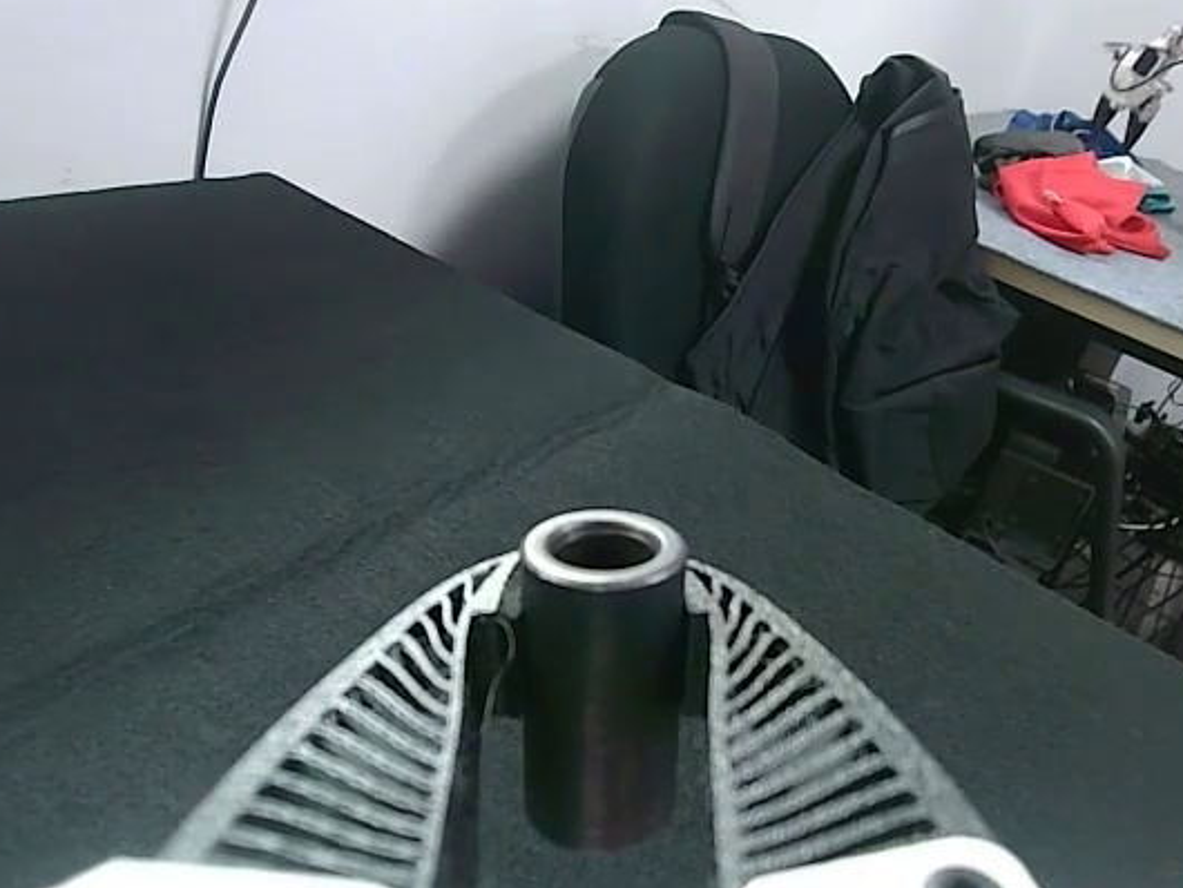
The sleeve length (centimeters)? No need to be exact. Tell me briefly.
Best guess, 4 cm.
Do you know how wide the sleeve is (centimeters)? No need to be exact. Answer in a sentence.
It's about 2 cm across.
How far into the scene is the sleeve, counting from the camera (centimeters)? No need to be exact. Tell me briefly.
12 cm, roughly.
